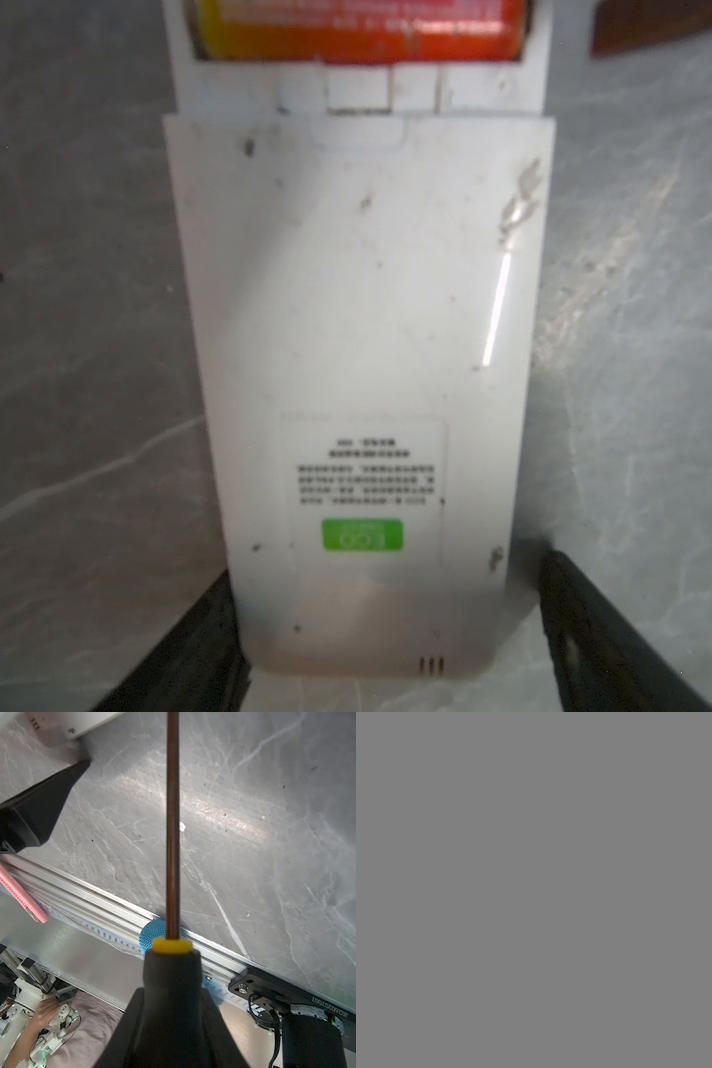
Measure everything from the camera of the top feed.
Input: Project the fingertip-to-red-orange battery @ <357, 31> vector onto the approach axis: how long is it? Report lengths in cm.
Output: Approximately 0.8 cm.
Input: how far to strafe and how far to raise or lower to aim at the red-orange battery @ <357, 31>
Report lengths in cm.
Output: Move 0.5 cm left and 10.0 cm up.
